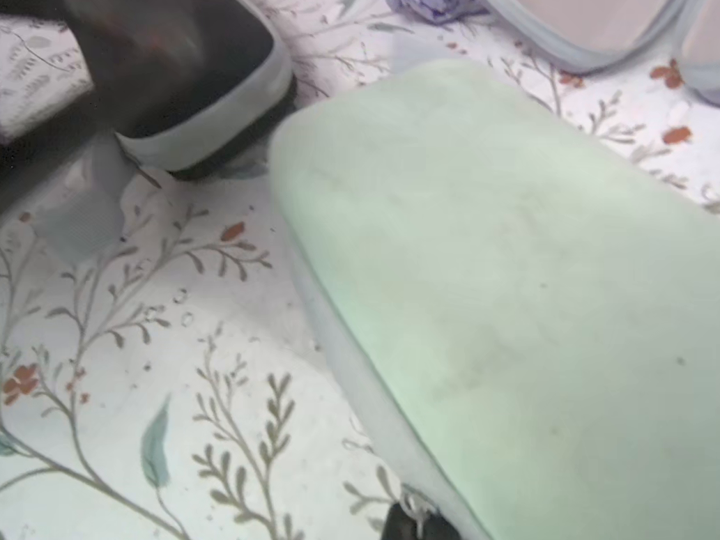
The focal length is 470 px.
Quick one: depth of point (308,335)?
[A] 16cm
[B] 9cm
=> [A]
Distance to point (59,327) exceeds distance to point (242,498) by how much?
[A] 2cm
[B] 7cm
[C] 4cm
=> [B]
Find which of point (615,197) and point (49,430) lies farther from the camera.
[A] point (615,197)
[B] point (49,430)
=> [B]
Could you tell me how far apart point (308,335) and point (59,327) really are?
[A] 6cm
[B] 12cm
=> [B]
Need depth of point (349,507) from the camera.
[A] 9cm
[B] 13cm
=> [B]
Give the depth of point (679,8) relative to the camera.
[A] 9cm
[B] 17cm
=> [B]
